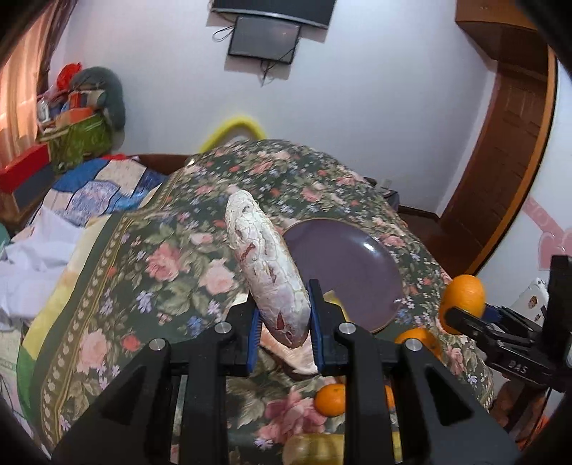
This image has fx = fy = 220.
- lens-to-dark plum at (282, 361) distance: not in frame
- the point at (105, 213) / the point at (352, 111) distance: 1.533 metres
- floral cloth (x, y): (142, 271)
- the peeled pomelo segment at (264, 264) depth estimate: 0.092 metres
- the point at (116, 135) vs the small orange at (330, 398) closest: the small orange at (330, 398)
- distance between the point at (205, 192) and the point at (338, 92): 1.263 metres
